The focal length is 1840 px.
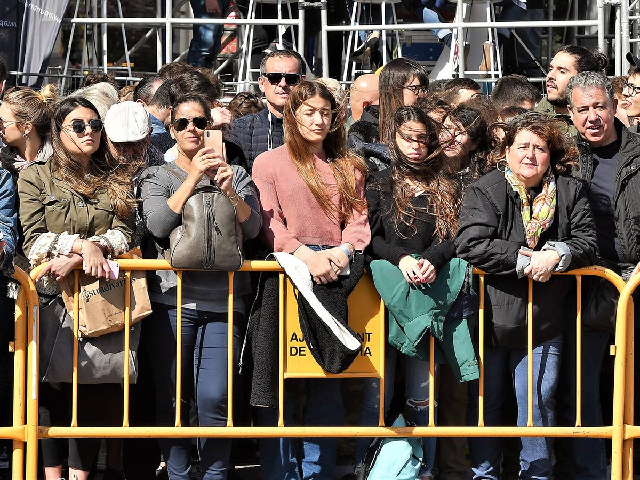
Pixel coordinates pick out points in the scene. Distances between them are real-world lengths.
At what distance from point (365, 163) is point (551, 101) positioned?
2.41 meters

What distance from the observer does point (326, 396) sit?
9.52 metres

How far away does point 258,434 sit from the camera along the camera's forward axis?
9.13m

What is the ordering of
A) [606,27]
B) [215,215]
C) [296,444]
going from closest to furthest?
[215,215]
[296,444]
[606,27]

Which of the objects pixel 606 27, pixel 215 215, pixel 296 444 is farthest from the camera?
pixel 606 27

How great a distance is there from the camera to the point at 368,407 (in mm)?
9632

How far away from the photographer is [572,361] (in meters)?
9.65

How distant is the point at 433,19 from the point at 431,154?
8.42 metres

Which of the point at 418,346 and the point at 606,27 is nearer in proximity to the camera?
the point at 418,346

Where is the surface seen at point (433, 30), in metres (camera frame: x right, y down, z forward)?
(1.07, -1.96, 17.21)

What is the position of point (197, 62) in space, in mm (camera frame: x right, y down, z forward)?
(-1235, -1781, 18490)

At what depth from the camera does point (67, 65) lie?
61.0 ft

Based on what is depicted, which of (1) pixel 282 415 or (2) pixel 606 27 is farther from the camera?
(2) pixel 606 27

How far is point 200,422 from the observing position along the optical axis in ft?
30.3

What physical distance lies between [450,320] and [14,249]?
2201mm

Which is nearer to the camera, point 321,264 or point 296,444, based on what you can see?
point 321,264

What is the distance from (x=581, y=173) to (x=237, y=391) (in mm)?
2168

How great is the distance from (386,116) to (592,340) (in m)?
1.97

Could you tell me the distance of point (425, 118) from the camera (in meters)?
9.56

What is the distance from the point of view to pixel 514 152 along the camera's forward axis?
30.9 feet

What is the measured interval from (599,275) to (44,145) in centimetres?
340

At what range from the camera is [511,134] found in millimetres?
9551

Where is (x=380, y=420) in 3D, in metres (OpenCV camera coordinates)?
(0.31, 0.92, 9.41)
